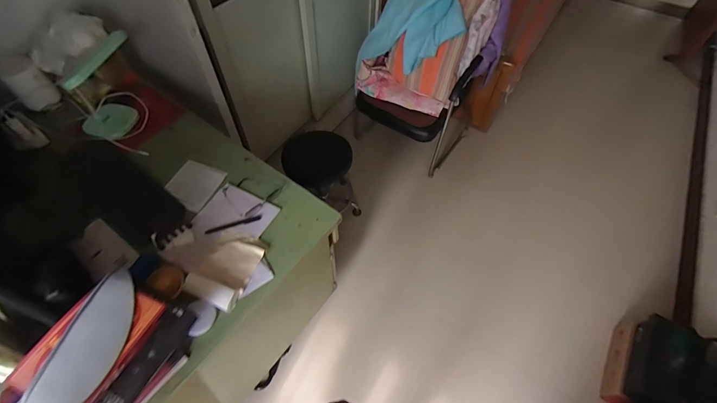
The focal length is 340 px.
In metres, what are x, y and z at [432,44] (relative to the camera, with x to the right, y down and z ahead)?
(0.321, -0.679, 1.480)

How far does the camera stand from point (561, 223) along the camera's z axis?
5.933 feet

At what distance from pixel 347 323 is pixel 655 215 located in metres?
1.75

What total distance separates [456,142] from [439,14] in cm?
82.1

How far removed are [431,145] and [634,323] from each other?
3.943 ft

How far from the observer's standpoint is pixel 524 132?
2291mm

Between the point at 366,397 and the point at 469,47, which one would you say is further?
the point at 469,47

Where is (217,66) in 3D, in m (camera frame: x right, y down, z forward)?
(-0.511, -0.489, 1.241)

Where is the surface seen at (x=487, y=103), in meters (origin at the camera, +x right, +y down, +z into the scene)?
(0.762, -0.580, 2.027)

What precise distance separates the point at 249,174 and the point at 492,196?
1.38 meters

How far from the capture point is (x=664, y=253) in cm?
169.4

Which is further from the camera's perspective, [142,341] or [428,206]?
[428,206]

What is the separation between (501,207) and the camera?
72.65 inches

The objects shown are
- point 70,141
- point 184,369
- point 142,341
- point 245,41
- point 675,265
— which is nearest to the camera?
point 142,341

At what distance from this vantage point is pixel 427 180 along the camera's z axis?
1.86m

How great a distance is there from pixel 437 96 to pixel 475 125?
644mm

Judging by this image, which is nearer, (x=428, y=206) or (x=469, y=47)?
(x=469, y=47)

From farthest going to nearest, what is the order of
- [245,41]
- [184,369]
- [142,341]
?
[245,41], [184,369], [142,341]

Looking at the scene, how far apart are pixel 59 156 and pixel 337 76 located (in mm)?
1313

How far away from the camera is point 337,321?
147.7 cm

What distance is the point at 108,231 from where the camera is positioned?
88.6 cm

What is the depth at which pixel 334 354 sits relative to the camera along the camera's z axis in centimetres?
141.0

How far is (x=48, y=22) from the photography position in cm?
101.1
